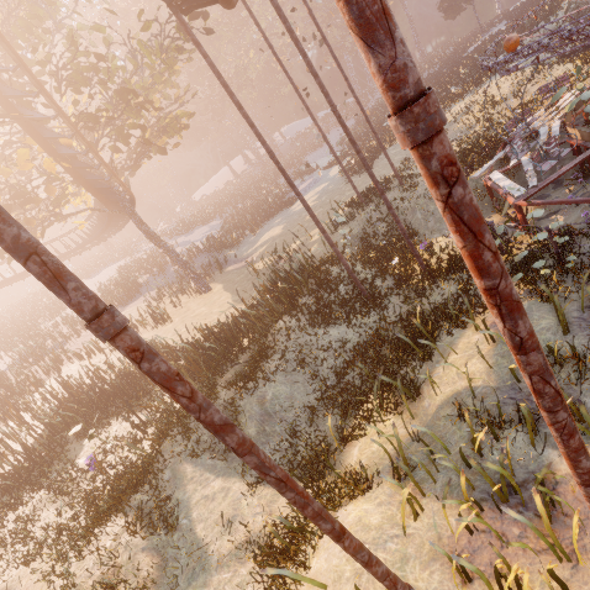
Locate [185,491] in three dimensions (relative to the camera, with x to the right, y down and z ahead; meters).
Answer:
(-2.81, 5.14, 10.14)

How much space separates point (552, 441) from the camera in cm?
593

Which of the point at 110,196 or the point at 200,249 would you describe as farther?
the point at 200,249

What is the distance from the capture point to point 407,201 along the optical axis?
1757 cm

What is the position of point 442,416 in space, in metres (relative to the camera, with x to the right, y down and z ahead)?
(2.96, 2.44, 7.44)

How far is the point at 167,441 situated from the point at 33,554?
14.7 feet

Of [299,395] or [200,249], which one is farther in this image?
[200,249]

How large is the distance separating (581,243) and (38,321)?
1736 inches

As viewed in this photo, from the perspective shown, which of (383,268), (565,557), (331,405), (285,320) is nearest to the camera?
(565,557)

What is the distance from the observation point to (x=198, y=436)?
11163 millimetres

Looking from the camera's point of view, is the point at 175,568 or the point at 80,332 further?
the point at 80,332

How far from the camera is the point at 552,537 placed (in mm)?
4420

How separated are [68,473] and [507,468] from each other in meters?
14.2

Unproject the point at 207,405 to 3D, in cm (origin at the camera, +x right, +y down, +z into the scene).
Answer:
(-60, 79, 280)

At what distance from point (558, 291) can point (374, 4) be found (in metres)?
9.49

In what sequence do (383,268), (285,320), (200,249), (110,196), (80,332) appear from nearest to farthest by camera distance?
(285,320)
(383,268)
(110,196)
(80,332)
(200,249)

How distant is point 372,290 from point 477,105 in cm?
1703

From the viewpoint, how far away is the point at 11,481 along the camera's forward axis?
1422 centimetres

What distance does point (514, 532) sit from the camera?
16.7 ft

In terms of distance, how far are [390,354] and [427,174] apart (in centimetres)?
970

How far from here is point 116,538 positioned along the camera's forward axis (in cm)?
920

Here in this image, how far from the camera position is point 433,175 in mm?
1691

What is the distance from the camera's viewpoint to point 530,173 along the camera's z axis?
1172 centimetres
